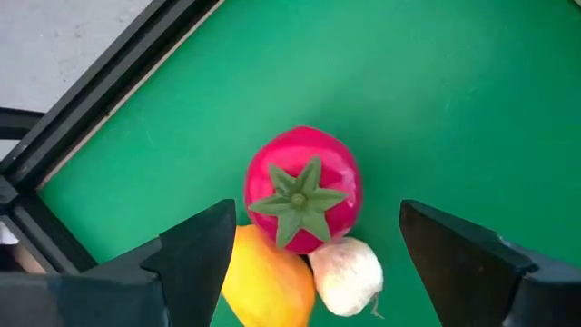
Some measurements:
For this image, determine the depth of pixel (299, 220). Round it. Answer: 14 centimeters
Is the garlic bulb nearer the camera than pixel (123, 86), or is it the reverse? Answer: the garlic bulb
Give a pixel on a lemon, and its distance along the optical axis in cm. Answer: (268, 278), 17 centimeters
What is the depth value of pixel (306, 97)? Round it. Answer: 20 centimeters
